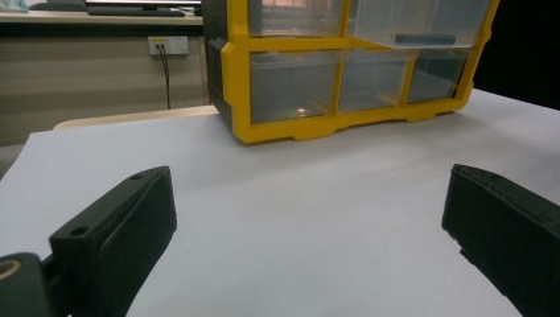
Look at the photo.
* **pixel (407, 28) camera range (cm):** 35
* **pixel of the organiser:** (350, 73)
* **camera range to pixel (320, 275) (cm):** 19
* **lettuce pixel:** not found
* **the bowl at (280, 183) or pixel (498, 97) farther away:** bowl not visible
